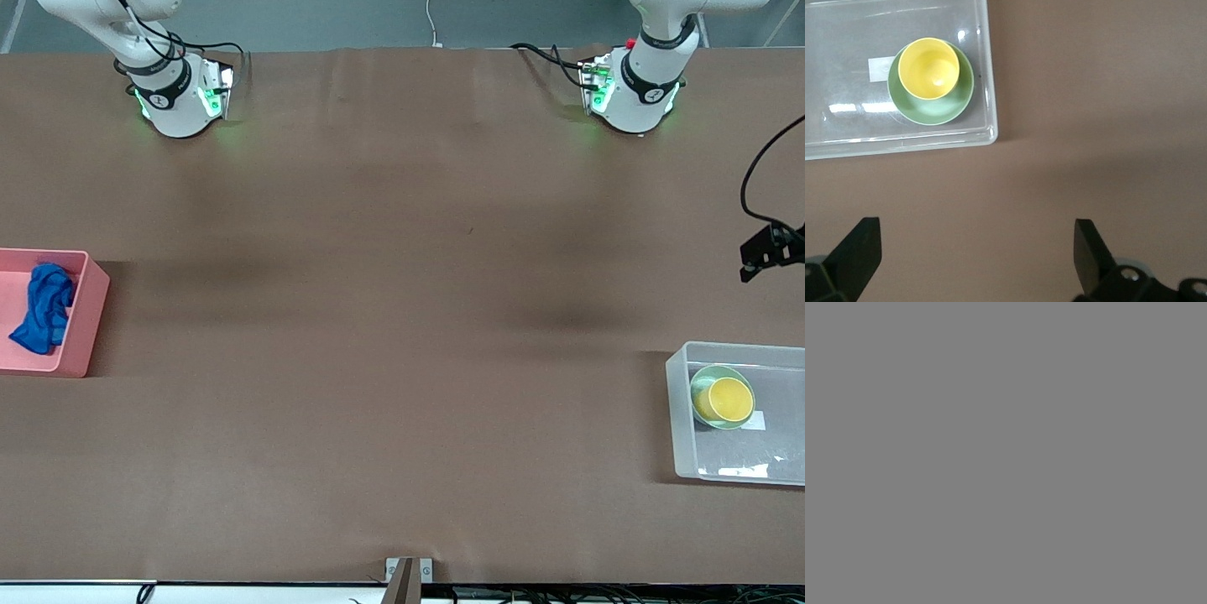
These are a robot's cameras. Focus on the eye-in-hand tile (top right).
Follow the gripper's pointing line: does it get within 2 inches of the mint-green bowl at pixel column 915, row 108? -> No
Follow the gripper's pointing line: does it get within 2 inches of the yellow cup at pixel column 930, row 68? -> No
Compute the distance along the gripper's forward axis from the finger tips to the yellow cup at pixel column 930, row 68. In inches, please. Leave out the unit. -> 11.2
